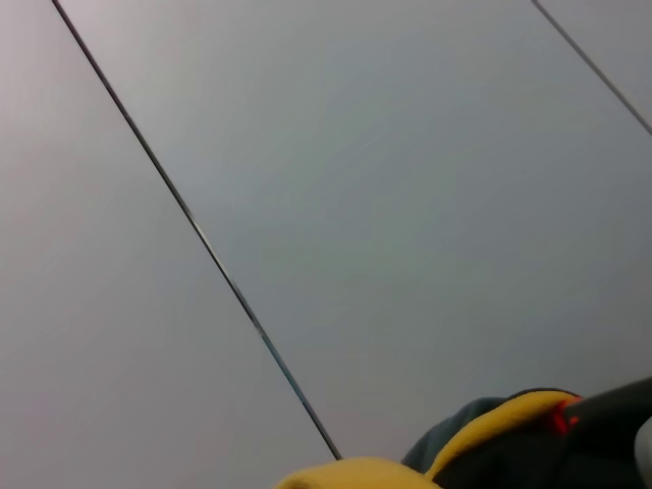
- Give the depth of pixel column 282, row 36 relative to the camera.
A) 1645mm B) 314mm C) 545mm D) 947mm
- C)
- how far pixel column 414, row 192 from the plain grey wall at column 357, row 204
A) 10mm B) 48mm C) 22mm D) 105mm
- B)
- Work out which of pixel column 572, row 49 and pixel column 380, row 441 is closer to the camera.
A) pixel column 572, row 49 B) pixel column 380, row 441
- B)
- Pick the nearer of pixel column 460, row 19 and pixel column 587, row 392.
A) pixel column 460, row 19 B) pixel column 587, row 392
- B)
- How far does the camera sit from the plain grey wall at column 357, row 204?
A) 499mm B) 115mm C) 240mm
- A)
